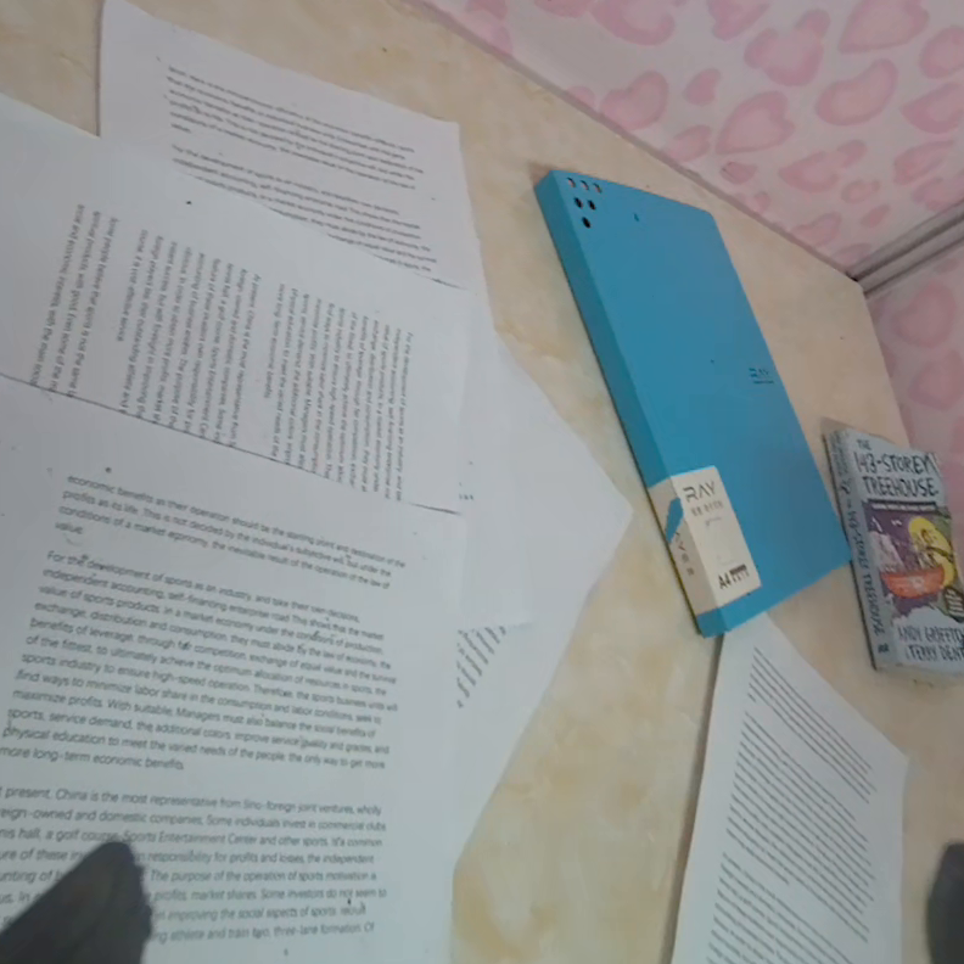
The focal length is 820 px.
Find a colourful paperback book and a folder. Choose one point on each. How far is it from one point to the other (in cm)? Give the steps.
Colourful paperback book: at (887, 476), depth ≈ 72.4 cm
Folder: at (724, 461), depth ≈ 57.1 cm
Offset in the image plane ≈ 18.2 cm
Depth offset = 72.4 - 57.1 = 15.3 cm
Distance = √(offset in the image plane² + depth offset²) = √(18.2² + 15.3²) = 23.8 cm
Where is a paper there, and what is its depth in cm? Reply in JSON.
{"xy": [173, 663], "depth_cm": 30.2}
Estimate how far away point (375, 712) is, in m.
0.347
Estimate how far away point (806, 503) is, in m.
0.632
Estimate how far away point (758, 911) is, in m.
0.456
